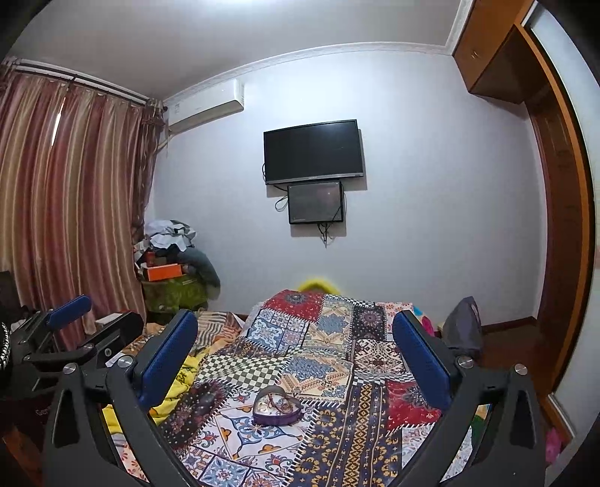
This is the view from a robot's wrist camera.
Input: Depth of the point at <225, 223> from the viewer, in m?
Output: 1.917 m.
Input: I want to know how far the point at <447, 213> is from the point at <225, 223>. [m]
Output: 1.780 m.
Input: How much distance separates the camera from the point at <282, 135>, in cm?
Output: 163.1 cm.
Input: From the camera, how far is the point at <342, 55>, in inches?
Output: 57.9 in.
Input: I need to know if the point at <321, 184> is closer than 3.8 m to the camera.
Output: Yes.
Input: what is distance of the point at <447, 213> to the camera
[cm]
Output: 140.3 cm.
